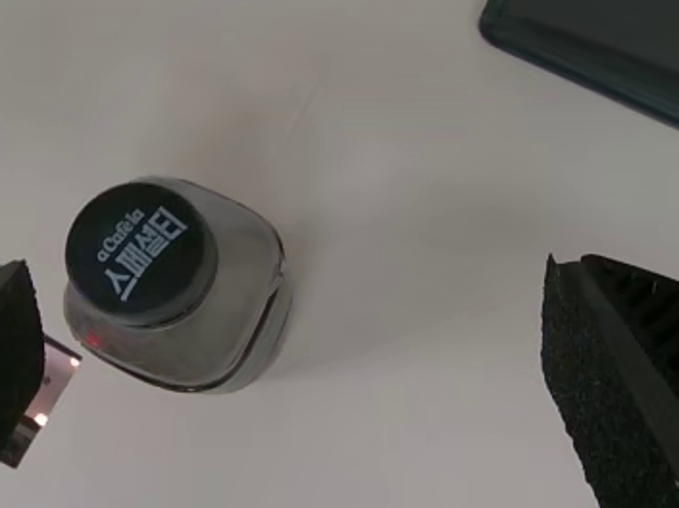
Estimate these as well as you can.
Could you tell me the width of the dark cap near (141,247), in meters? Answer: Something like 0.042 m.
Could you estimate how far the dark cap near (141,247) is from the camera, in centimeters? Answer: Somewhere near 20.9 cm.
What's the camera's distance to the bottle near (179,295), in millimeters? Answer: Estimated at 207 mm.
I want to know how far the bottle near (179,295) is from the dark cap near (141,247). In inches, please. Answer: About 0.7 in apart.
